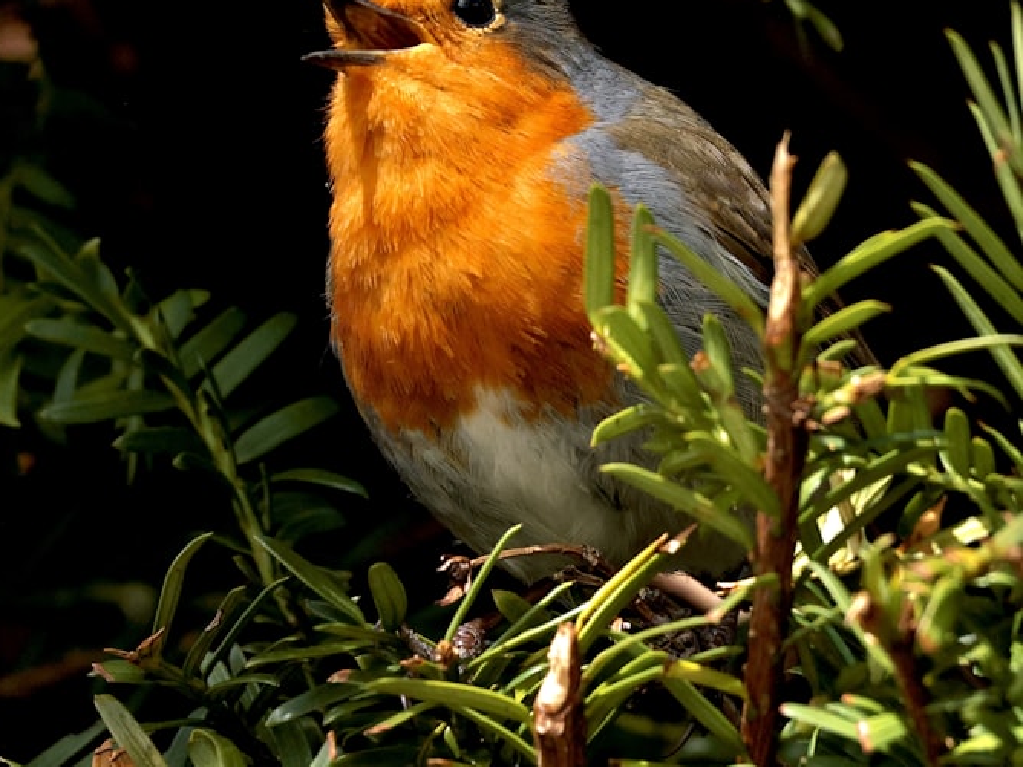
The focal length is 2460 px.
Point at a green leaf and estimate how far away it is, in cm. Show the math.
Position in the image: (683, 501)
Edges: (604, 464), (752, 538)
Size in pixels = sqrt((752 - 604)^2 + (538 - 464)^2) = 165 px
Physical size: about 2.2 cm
Depth = focal length * physical size / size in pixels = 2460 * 2.2 / 165 = 32.8 cm
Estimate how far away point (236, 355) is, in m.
0.489
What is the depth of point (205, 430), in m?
0.471
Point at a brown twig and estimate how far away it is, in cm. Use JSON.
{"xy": [911, 695], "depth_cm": 32.7}
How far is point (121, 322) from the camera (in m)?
0.470
